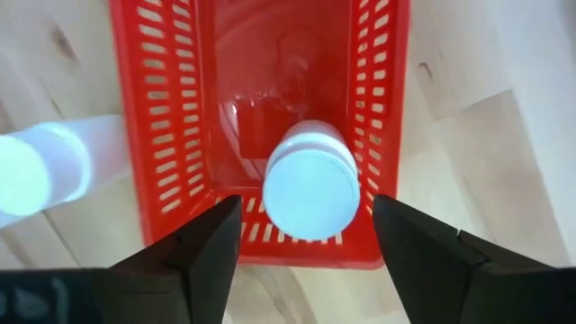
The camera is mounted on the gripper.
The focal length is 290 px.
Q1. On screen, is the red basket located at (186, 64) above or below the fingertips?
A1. above

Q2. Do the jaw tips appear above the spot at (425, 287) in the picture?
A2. yes

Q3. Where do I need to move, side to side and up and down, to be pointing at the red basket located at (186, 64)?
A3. left 6.6 centimeters and up 4.8 centimeters

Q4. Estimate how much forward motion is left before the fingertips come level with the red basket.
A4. ~7.5 centimeters

